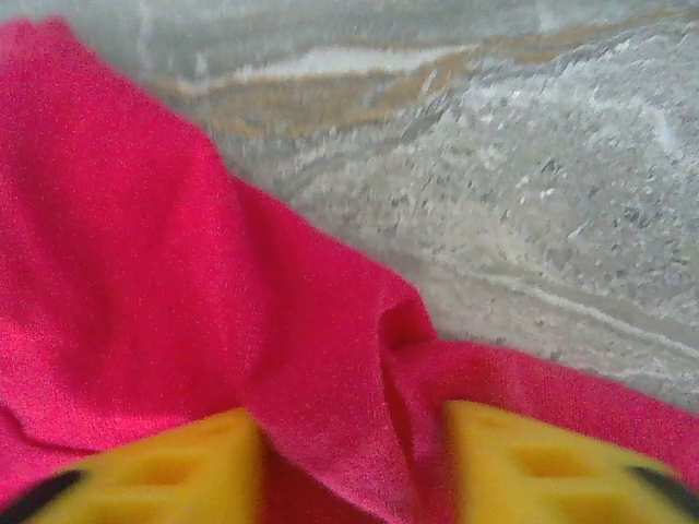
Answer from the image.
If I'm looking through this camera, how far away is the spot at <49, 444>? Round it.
roughly 10 cm
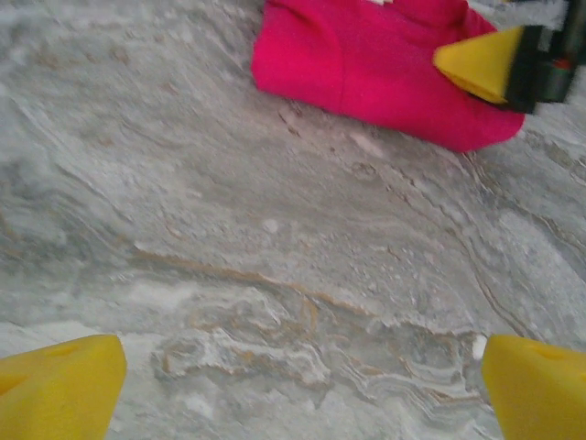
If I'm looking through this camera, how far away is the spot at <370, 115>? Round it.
roughly 28 cm
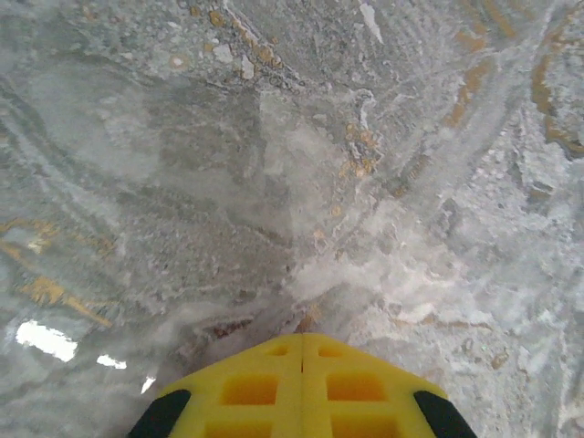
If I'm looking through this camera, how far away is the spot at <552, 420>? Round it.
roughly 17 cm
